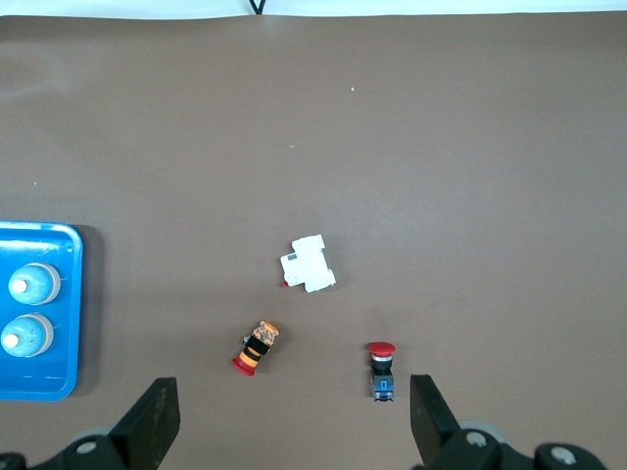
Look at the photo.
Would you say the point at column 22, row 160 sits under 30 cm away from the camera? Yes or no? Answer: no
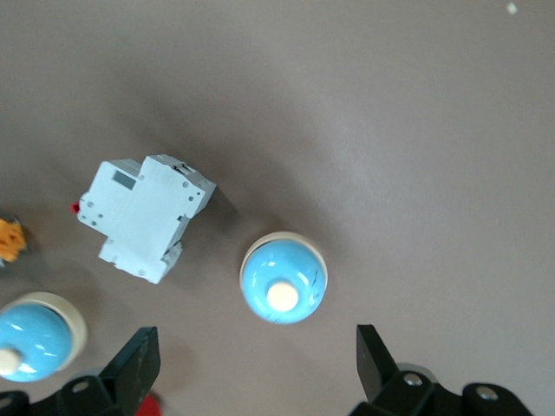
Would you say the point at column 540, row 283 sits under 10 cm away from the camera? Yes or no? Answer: no
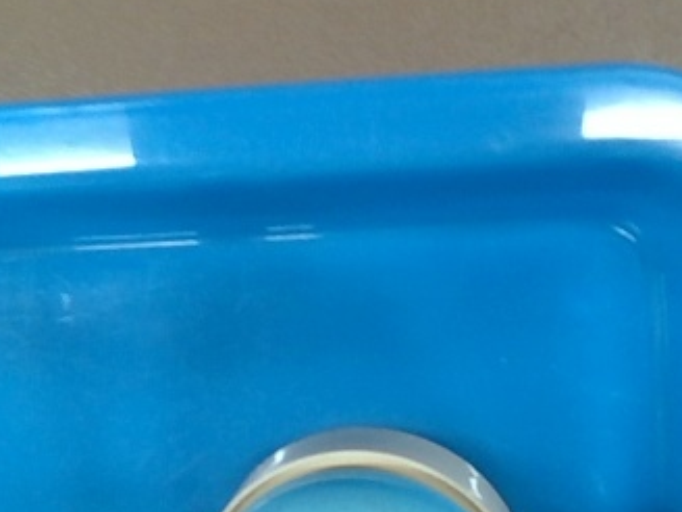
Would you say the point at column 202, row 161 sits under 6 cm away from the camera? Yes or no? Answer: no
